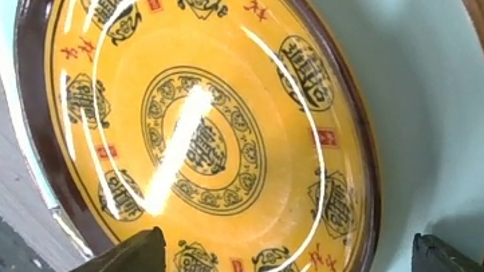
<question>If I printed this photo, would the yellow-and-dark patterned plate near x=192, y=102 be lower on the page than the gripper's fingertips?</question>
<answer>No.</answer>
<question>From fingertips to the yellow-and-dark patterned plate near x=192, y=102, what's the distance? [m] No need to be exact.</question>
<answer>I'd put it at 0.06 m.</answer>
